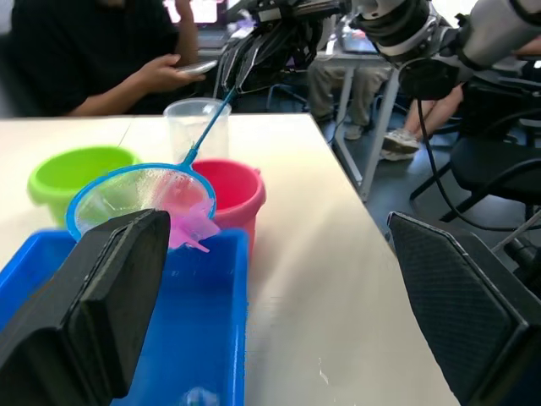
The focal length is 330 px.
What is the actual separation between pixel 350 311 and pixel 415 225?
27.4cm

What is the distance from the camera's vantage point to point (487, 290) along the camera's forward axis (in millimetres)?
61

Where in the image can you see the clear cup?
[195,127]

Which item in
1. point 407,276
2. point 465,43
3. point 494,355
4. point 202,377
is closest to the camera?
point 494,355

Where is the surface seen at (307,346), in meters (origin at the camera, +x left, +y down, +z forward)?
(-0.035, 0.131, 0.300)

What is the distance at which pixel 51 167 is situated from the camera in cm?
37.9

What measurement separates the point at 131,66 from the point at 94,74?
9.7cm

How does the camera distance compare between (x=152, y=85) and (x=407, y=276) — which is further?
(x=152, y=85)

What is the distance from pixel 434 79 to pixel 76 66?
86.5 centimetres

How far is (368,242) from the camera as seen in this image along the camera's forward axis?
0.43m

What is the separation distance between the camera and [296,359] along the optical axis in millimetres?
288

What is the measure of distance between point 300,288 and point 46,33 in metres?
0.89

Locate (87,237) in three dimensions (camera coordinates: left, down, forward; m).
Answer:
(0.038, 0.007, 0.070)

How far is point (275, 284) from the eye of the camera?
361 mm

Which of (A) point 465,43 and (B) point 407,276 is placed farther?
(A) point 465,43

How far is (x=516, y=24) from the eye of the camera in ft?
1.01

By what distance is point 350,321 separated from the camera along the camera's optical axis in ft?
1.07

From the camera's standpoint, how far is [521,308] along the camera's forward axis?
2.24 inches
